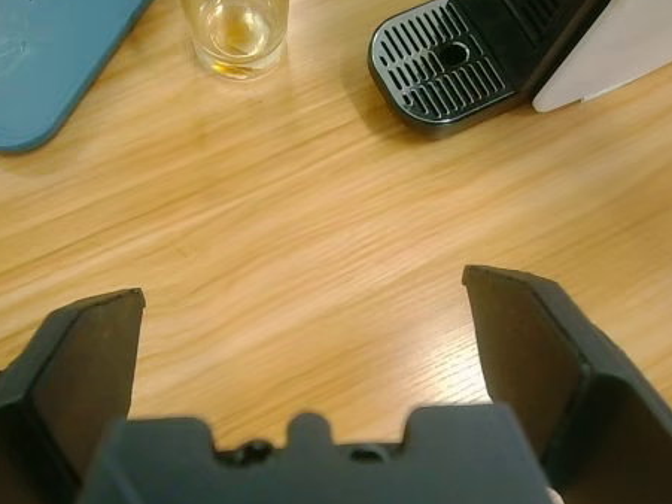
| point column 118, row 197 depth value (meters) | 0.289 |
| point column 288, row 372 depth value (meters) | 0.265 |
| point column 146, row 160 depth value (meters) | 0.300 |
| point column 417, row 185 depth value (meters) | 0.316 |
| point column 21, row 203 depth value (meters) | 0.280 |
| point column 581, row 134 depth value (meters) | 0.342 |
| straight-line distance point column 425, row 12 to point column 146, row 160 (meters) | 0.210 |
